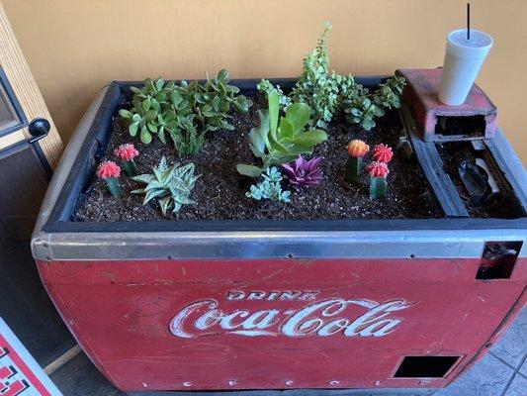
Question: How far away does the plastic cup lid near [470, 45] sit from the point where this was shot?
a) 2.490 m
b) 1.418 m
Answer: b) 1.418 m

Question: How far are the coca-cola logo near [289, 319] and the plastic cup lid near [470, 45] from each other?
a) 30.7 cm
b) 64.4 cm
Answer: b) 64.4 cm

